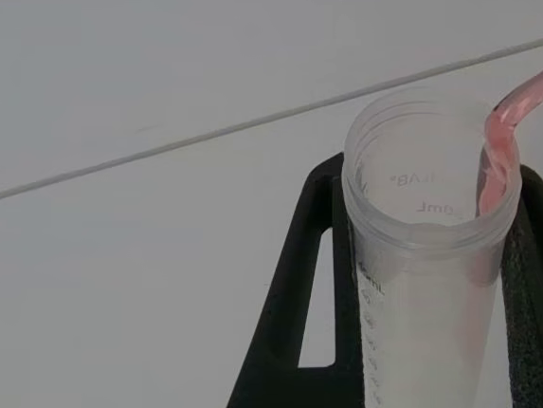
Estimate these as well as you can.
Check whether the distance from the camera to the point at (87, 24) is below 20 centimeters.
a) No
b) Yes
a
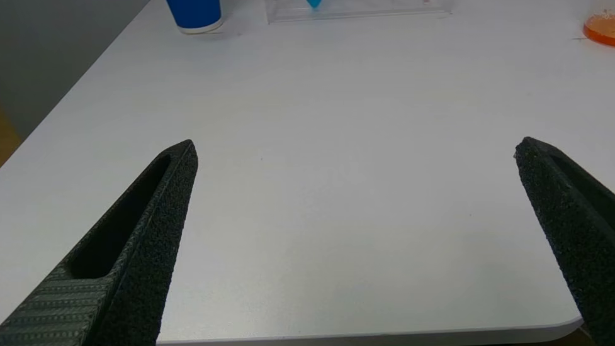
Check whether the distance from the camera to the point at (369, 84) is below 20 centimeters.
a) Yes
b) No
b
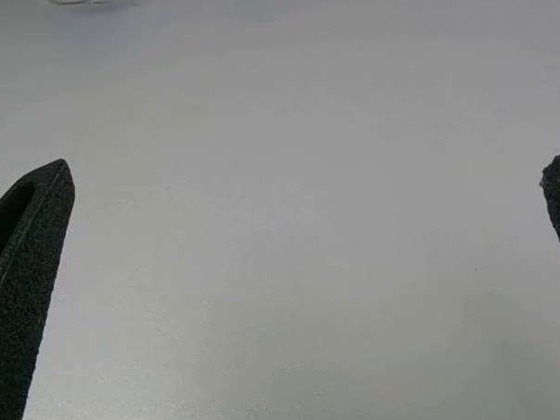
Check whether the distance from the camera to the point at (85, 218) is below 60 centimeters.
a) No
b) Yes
b
